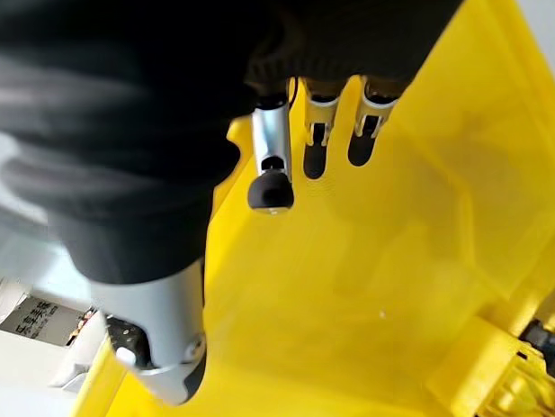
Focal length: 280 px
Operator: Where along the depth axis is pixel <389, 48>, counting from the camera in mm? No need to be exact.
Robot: 66
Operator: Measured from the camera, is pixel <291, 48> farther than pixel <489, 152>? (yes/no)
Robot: No.
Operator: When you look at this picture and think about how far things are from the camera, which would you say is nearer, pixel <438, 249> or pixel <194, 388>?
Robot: pixel <194, 388>
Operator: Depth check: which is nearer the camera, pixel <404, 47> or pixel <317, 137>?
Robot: pixel <404, 47>
